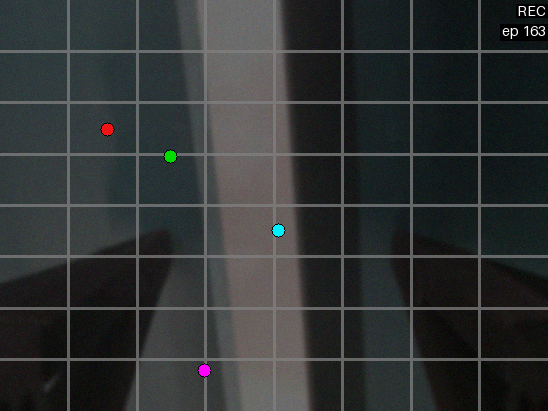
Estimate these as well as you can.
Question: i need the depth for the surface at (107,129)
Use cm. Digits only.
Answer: 16.8

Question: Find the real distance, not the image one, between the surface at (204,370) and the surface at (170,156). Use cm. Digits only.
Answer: 6.7

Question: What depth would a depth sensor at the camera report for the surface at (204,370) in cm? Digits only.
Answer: 18.9

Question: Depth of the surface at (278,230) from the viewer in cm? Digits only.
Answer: 12.4

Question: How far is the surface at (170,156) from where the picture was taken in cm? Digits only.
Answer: 17.0

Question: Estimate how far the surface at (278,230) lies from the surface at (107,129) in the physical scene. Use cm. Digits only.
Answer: 6.8

